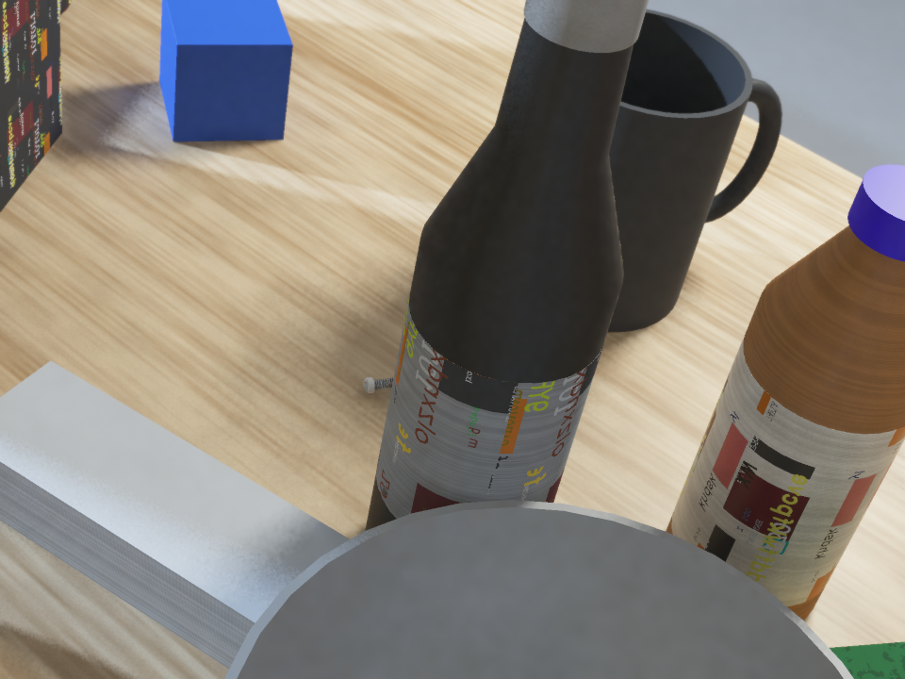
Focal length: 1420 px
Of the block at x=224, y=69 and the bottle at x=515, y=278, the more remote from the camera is the block.
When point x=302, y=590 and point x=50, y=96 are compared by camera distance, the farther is point x=50, y=96.
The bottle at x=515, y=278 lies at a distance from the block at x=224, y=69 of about 0.302 metres.
